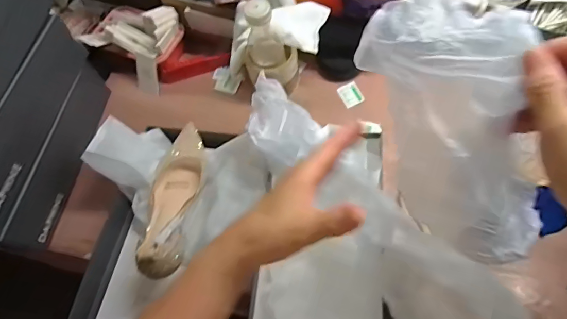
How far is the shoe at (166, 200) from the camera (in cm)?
55.3
